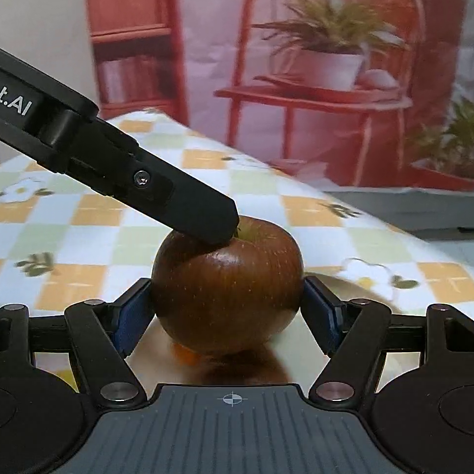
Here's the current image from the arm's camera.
**The dark red apple at (221, 301) width in m? Round it.**
0.05

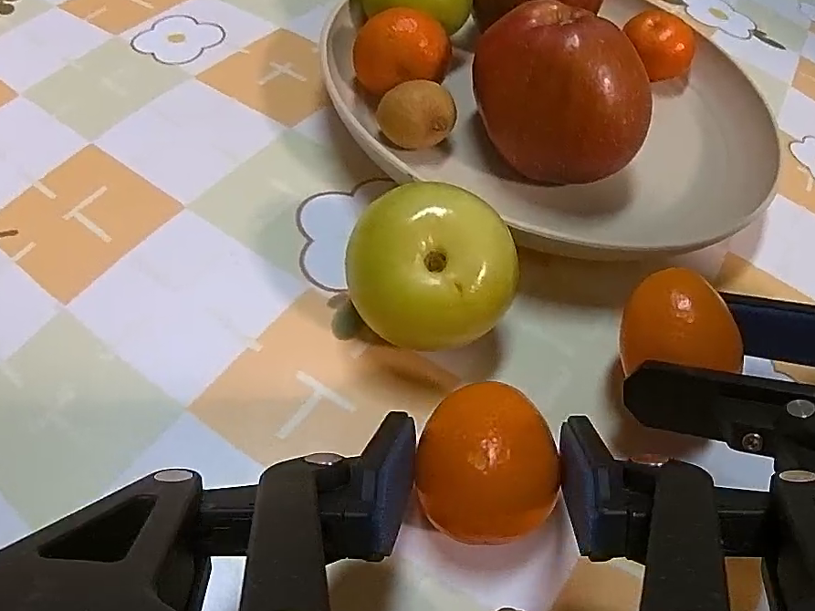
**The green apple at (429, 255) width in m? Round it.**
0.05

